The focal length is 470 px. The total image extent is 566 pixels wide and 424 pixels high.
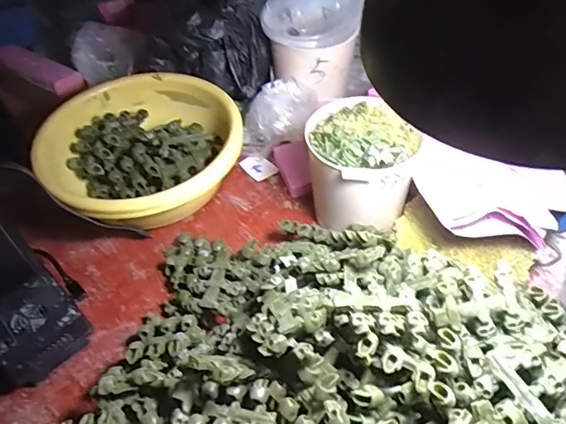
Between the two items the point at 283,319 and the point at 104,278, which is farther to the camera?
the point at 104,278

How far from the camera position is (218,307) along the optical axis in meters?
0.425

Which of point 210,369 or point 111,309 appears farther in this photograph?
point 111,309

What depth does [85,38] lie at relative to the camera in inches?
26.86

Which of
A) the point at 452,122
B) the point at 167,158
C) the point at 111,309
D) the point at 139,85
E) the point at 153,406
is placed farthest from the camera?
the point at 139,85

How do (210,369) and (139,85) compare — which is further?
(139,85)

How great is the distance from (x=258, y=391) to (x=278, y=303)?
0.067m

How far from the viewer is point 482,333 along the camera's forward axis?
0.339m

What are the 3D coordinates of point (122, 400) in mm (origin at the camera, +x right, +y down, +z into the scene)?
(-131, 154, 382)

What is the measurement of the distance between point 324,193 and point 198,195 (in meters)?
0.130

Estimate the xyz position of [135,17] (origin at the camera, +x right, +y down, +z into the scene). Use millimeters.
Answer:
(-228, -300, 721)

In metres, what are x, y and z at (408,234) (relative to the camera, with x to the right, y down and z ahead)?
(0.131, 0.023, 0.486)

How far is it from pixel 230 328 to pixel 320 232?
131mm

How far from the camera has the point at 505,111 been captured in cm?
17.4

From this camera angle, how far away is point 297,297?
0.374m

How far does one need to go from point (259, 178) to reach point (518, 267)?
305mm

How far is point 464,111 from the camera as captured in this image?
7.14 inches

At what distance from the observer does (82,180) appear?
56.5 cm

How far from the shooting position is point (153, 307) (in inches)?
18.58

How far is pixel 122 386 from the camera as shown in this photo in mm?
374

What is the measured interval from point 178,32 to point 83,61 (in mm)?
178

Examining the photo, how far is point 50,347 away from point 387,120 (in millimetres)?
374

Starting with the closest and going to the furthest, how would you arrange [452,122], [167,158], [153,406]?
[452,122] < [153,406] < [167,158]
